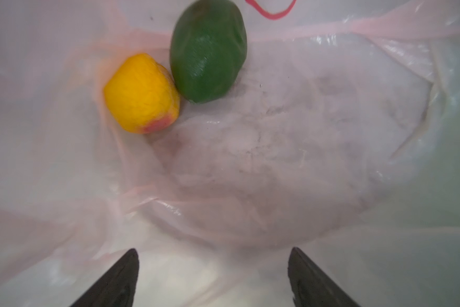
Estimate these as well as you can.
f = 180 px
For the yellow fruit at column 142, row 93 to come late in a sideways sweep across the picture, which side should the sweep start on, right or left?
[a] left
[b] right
[b] right
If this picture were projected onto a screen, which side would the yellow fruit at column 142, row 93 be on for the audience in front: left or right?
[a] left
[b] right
[a] left
